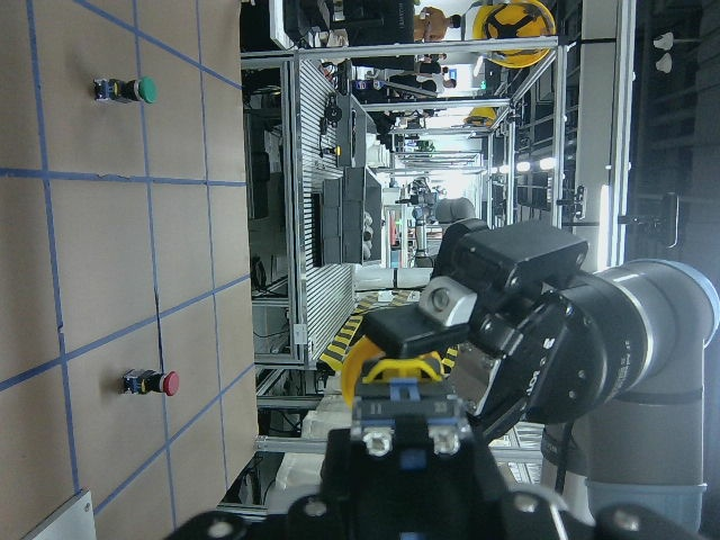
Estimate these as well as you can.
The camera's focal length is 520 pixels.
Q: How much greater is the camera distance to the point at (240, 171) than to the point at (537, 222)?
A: about 1067 millimetres
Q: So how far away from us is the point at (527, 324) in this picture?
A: about 229 millimetres
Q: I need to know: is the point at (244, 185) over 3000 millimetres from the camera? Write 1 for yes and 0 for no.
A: 0
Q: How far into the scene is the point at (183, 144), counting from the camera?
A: about 1018 millimetres
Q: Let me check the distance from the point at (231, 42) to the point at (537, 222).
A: about 1197 millimetres
